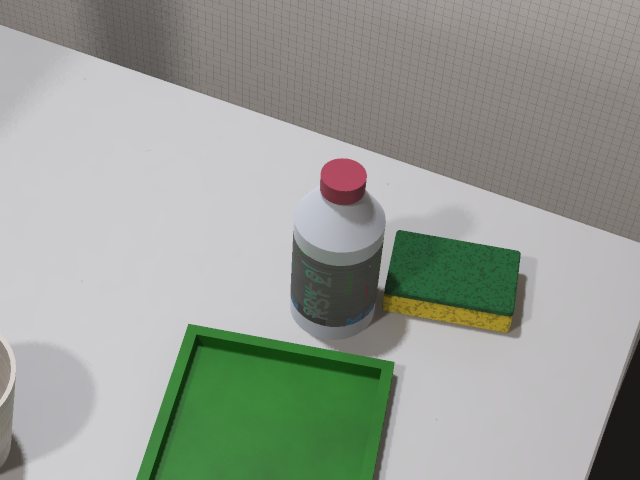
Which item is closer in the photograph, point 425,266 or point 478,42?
point 425,266

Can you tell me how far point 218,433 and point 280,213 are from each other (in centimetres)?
20.7

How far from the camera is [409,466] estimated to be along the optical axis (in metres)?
0.831

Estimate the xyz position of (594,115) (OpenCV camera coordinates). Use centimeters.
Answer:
(24.2, -11.0, 111.2)

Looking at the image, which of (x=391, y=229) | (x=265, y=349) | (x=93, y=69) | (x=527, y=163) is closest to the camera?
(x=265, y=349)

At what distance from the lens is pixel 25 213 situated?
96.4cm

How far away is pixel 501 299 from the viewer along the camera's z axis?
2.942 feet

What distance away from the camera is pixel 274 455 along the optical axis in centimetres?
82.8

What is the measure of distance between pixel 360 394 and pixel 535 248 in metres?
0.197

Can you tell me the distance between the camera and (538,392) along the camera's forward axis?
875 mm

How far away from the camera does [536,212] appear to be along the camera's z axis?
0.990m

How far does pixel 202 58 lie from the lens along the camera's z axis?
126.7 centimetres

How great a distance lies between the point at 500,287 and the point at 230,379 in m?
0.204

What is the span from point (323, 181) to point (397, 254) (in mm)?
131

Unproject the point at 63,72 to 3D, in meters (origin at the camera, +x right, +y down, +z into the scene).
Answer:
(-0.218, -0.142, 1.073)

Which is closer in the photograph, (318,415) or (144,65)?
(318,415)

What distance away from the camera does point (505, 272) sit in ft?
2.998
